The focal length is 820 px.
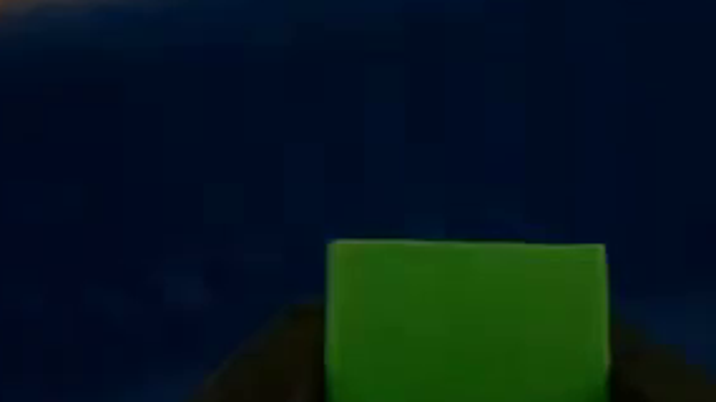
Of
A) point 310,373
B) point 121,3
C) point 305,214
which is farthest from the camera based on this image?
point 305,214

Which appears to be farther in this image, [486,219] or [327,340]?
[486,219]

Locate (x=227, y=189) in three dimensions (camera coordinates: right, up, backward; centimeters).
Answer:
(-4.5, 0.4, -28.0)

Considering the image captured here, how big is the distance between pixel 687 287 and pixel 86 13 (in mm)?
260

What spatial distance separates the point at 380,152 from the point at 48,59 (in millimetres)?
106

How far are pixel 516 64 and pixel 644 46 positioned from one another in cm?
3.9

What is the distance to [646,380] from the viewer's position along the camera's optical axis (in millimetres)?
80

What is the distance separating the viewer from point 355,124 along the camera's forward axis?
0.852 ft

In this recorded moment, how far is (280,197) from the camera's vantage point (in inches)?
11.19

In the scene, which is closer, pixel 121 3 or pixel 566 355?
pixel 566 355

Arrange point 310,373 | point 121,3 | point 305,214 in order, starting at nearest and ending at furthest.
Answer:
point 310,373, point 121,3, point 305,214

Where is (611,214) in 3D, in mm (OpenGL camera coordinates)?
(96, -5, -304)

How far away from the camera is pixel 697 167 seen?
288 mm

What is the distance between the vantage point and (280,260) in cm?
31.1

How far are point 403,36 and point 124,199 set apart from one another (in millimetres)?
116

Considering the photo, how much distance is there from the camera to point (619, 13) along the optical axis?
0.768 feet

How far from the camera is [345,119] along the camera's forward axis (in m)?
0.26

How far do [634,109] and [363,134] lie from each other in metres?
0.09

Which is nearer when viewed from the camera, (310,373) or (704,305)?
(310,373)

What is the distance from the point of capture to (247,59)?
23.8cm

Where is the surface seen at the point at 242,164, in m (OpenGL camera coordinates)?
(-0.038, 0.012, -0.270)

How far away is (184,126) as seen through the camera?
25.6 centimetres
